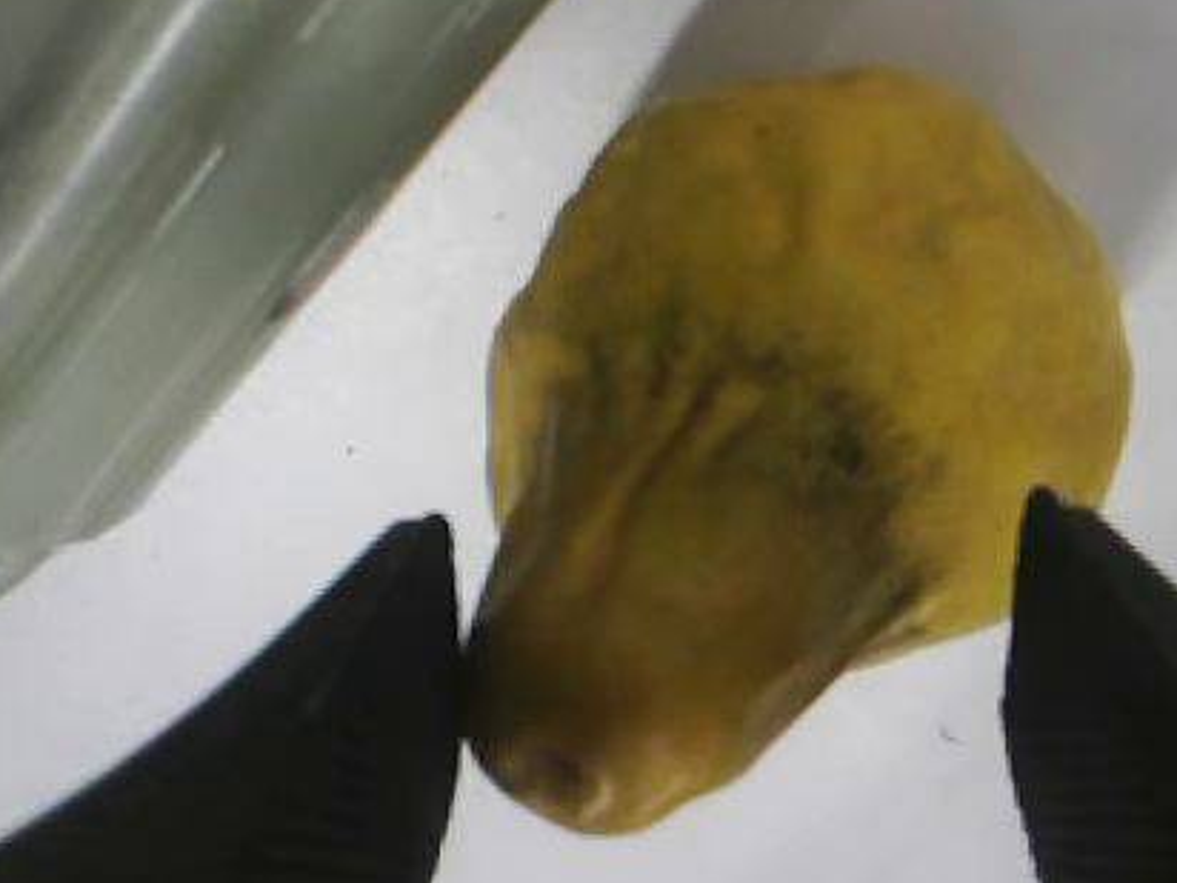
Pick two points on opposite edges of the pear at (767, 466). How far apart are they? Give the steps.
Physical span ≈ 5.9 cm
Edges: (590, 171), (884, 661)
Span in pixels = √((884 - 590)² + (661 - 171)²) = 571 px
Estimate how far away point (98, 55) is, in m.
0.12
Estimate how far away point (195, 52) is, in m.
0.12
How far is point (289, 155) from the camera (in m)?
0.12
